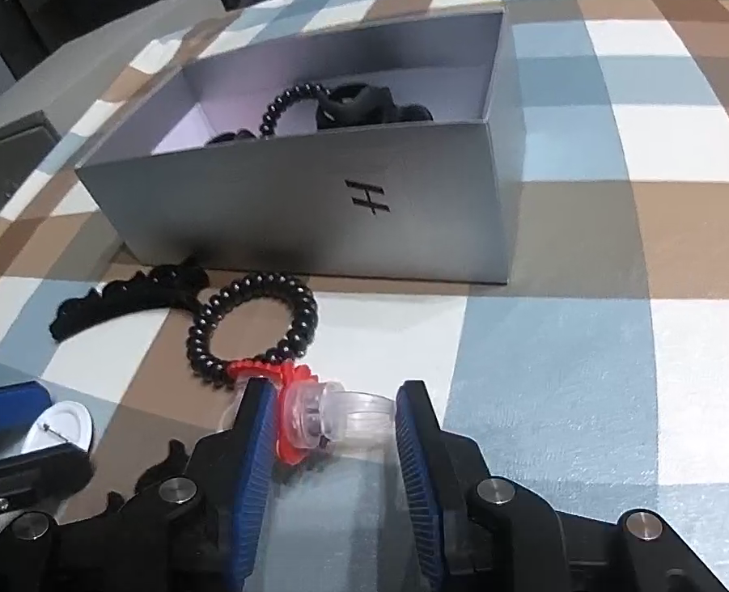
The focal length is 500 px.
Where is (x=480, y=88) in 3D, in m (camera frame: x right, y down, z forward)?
(0.054, -0.093, 0.209)

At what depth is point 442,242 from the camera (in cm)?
16.2

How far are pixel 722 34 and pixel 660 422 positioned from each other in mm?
292

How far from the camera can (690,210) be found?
0.164 m

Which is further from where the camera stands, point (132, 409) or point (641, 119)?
point (641, 119)

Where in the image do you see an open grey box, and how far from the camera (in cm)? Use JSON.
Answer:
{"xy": [325, 205], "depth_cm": 16.5}

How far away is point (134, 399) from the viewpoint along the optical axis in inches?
7.18

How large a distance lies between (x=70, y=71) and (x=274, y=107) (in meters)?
0.454

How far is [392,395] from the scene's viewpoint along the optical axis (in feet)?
0.508

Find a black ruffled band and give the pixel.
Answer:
[131,298]

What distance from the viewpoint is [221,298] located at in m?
0.197

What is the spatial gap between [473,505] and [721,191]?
173 mm

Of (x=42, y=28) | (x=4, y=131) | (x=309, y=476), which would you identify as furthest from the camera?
(x=42, y=28)

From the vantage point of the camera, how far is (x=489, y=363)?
15.2cm

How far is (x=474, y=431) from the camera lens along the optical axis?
0.456ft

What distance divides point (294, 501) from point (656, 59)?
299 mm

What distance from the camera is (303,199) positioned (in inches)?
6.54

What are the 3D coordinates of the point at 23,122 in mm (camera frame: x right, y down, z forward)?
(-381, -190, 438)

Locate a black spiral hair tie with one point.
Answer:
(252, 319)

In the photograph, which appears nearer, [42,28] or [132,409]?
[132,409]
